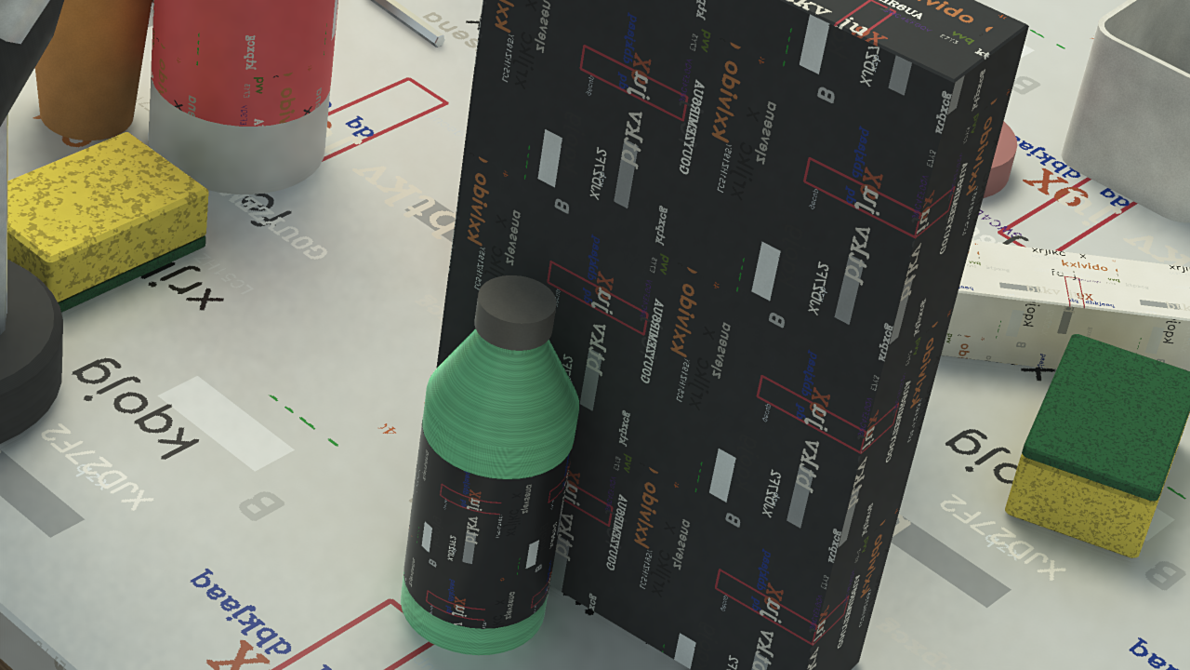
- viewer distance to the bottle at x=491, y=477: 106 centimeters
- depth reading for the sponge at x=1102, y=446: 122 centimeters
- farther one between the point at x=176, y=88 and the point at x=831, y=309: the point at x=176, y=88
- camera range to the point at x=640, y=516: 111 centimeters
